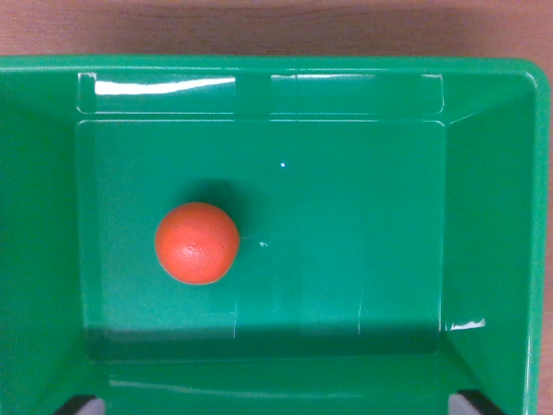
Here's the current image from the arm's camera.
### what depth is the green bin seen at (484, 173) at
0.441 meters or so.

### Estimate the distance that separates the single fruit seen at (197, 243) and the green bin seen at (484, 173).
Roughly 0.245 meters.

### Hey, which is nearer the camera, the surface at (239, 82) or the surface at (205, 188)?
Pretty sure it's the surface at (239, 82).

### Tell me how far it is between the surface at (205, 188) and the surface at (454, 306).
Straight line: 0.259 meters.

